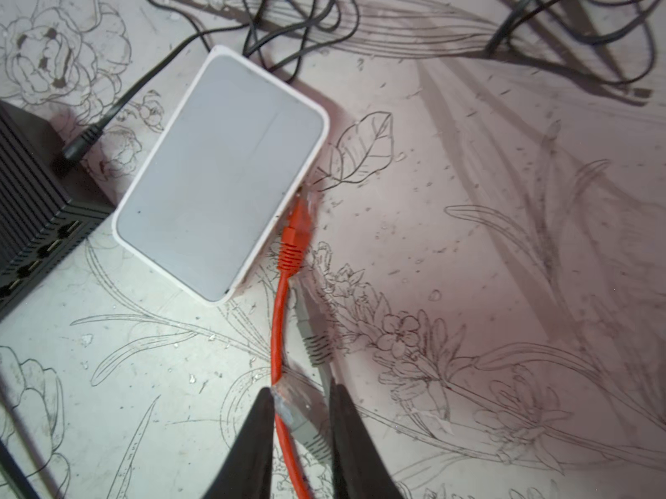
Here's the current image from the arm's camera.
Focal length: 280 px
How far is the orange plug @ (292, 246) located from the white switch @ (220, 177)? In centimeters, please. Return JSON.
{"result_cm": 4.7}
Report the depth value at the orange plug @ (292, 246). In centimeters, please. Return JSON.
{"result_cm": 14.0}
Depth to the white switch @ (220, 177), please. In centimeters, please. Return JSON.
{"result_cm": 12.8}
When you look at this photo, can you tell me which of the two, the grey plug @ (300, 411) or point (366, 471), is positioned farther away from the camera that took it? Return JSON.
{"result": "grey plug @ (300, 411)"}
Point (287, 72) is how far from the camera? In centimeters, please. Return JSON.
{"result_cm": 15.2}
